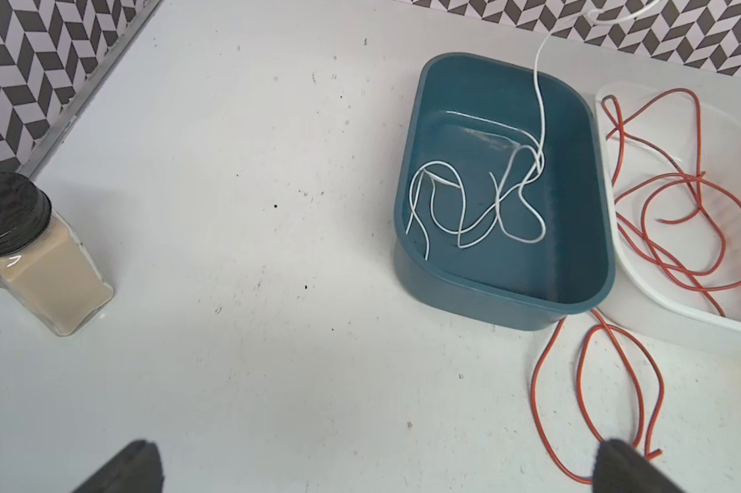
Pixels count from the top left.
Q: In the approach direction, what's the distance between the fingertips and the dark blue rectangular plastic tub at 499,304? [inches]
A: 7.5 inches
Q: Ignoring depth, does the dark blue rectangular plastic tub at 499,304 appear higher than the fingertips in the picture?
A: Yes
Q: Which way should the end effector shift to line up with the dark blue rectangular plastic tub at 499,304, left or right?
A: Right
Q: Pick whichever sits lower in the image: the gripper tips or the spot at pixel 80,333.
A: The gripper tips
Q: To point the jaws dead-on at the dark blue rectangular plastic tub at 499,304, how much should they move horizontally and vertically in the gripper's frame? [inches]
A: Right 4.3 inches and down 4.6 inches
